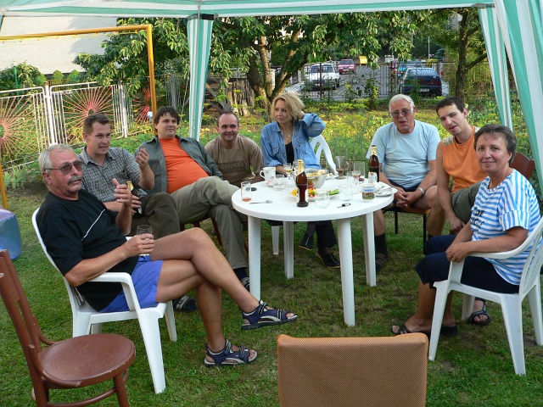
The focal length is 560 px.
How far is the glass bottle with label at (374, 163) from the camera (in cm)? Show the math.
Endpoints: (374, 145), (378, 181)
Physical size ≈ 28.5 cm
Size in the image = √((378 − 374)² + (181 − 145)²) = 36 px
Depth = focal length × physical size / size in the image = 560 × 28.5 / 36 = 443.3 cm
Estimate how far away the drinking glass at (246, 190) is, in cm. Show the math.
Endpoints: (245, 181), (246, 201)
Physical size ≈ 14.3 cm
Size in the image = √((246 − 245)² + (201 − 181)²) = 20 px
Depth = focal length × physical size / size in the image = 560 × 14.3 / 20 = 400.4 cm
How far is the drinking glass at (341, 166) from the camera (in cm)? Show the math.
Endpoints: (339, 155), (341, 177)
Physical size ≈ 16.5 cm
Size in the image = √((341 − 339)² + (177 − 155)²) = 22 px
Depth = focal length × physical size / size in the image = 560 × 16.5 / 22 = 420.0 cm
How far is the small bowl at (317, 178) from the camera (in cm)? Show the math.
Endpoints: (305, 173), (328, 173)
Physical size ≈ 15.4 cm
Size in the image = 328 − 305 = 23 px
Depth = focal length × physical size / size in the image = 560 × 15.4 / 23 = 375.0 cm
